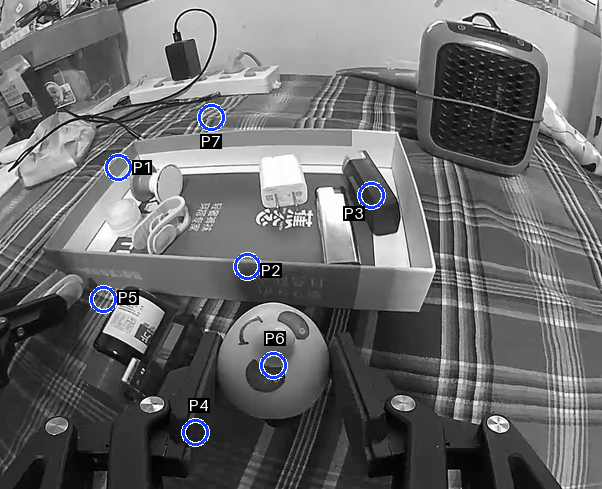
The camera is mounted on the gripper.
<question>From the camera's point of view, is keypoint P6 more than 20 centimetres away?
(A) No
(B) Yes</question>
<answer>A</answer>
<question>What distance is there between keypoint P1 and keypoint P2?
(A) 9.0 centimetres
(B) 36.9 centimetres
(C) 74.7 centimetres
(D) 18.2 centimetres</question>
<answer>D</answer>
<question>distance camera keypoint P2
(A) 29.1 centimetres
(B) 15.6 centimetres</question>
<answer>B</answer>
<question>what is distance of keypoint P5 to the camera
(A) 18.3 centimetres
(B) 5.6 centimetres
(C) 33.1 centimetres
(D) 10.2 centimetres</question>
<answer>A</answer>
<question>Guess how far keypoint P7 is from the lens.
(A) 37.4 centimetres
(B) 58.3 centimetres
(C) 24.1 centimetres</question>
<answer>A</answer>
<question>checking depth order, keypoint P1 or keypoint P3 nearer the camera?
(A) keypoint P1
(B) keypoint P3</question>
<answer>B</answer>
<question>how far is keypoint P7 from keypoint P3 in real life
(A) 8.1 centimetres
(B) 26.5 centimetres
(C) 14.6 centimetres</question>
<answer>B</answer>
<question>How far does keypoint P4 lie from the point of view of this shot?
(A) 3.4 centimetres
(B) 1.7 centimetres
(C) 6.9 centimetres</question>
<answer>C</answer>
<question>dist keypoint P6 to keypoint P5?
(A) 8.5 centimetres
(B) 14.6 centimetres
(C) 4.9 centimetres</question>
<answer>B</answer>
